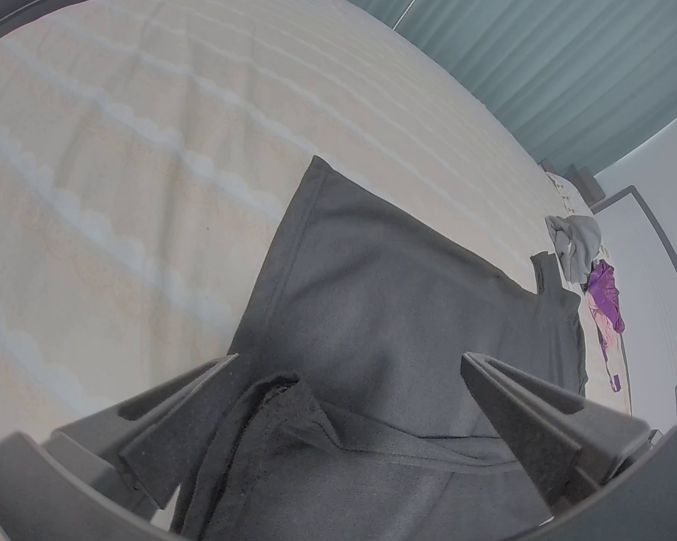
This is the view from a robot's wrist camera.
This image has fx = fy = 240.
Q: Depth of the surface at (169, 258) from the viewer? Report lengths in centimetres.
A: The surface at (169, 258) sits about 12 centimetres away.
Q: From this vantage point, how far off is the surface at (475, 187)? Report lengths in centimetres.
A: 33 centimetres or so.
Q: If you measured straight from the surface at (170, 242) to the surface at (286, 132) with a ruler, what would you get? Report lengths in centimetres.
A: Around 14 centimetres, point to point.
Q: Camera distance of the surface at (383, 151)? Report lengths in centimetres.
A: The surface at (383, 151) sits about 25 centimetres away.
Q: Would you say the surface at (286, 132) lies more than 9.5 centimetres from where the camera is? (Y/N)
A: Y
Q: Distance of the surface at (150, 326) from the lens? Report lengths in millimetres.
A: Depth: 102 millimetres.
